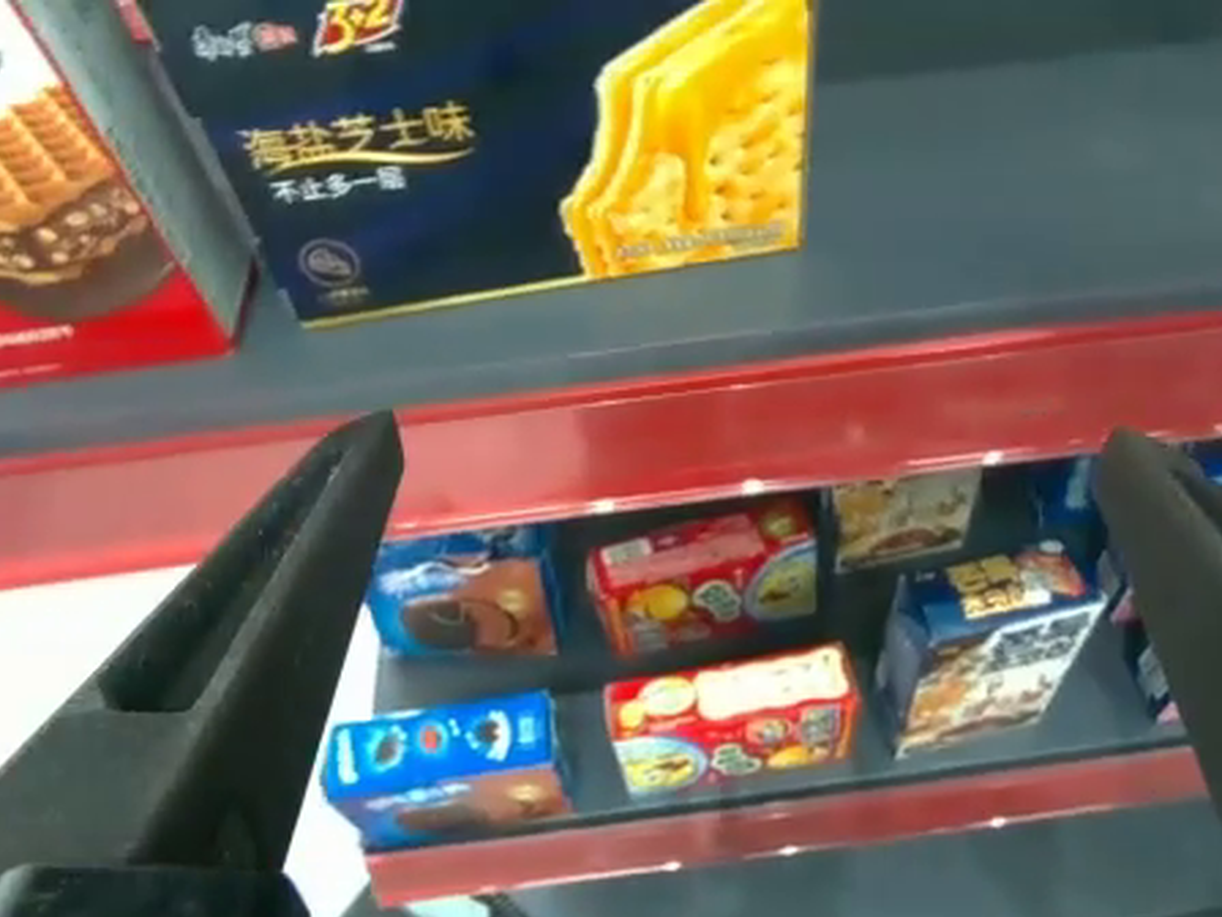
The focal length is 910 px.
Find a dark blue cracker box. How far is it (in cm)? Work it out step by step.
Pixel: (437, 773)
Edge pixels: (326, 791), (558, 752)
Apparent size = √((558 − 326)² + (791 − 752)²) = 235 px
Actual size ≈ 13.3 cm
Distance = focal length × actual size ÷ apparent size = 910 × 13.3 ÷ 235 = 51.5 cm
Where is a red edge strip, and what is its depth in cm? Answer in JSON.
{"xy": [964, 803], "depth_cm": 60.8}
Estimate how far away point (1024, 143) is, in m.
0.32
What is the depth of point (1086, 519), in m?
0.62
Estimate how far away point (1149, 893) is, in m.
0.93
